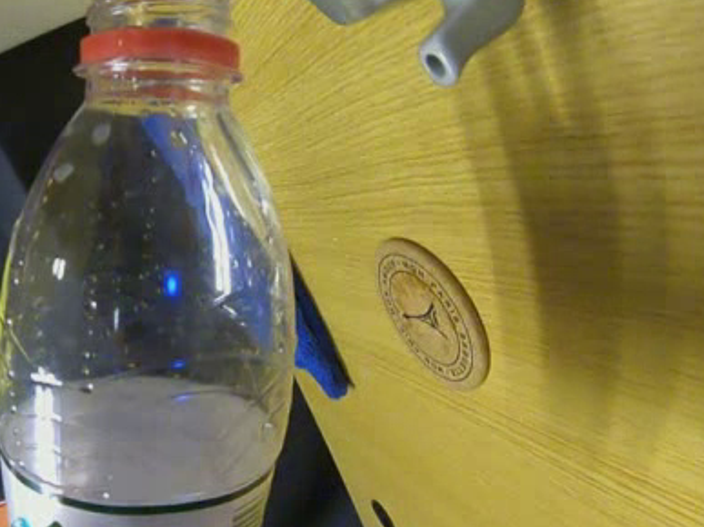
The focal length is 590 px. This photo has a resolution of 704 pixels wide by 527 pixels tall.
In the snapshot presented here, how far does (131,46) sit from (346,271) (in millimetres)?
355

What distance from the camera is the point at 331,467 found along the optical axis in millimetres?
744

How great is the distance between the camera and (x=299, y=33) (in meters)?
0.305

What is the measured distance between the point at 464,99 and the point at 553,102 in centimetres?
4.9

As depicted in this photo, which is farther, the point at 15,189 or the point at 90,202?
the point at 15,189

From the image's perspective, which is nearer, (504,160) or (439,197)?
(504,160)

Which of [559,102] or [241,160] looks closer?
[241,160]

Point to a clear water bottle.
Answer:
[142,348]

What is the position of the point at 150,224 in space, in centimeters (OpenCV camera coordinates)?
(-3.2, -0.8, 9.0)

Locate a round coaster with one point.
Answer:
[433, 311]

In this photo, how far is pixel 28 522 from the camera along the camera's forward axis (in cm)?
8.8

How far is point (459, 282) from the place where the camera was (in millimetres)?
313

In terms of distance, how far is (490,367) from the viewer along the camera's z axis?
32.7cm

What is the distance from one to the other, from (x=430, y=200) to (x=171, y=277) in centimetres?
22.2

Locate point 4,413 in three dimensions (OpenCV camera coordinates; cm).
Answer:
(-6.3, 3.2, 9.0)

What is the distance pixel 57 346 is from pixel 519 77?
18.7cm

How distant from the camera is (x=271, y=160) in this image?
17.45 inches

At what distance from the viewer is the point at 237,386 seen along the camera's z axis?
0.099 m

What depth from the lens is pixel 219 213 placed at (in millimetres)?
96
